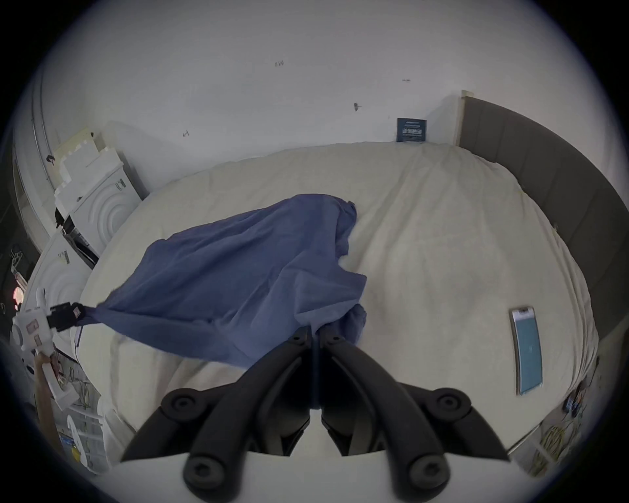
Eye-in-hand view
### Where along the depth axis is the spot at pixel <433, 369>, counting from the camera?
0.190 metres

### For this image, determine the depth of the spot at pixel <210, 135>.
0.822 metres

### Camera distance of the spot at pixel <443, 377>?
0.179 metres

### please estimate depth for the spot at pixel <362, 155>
0.659 metres

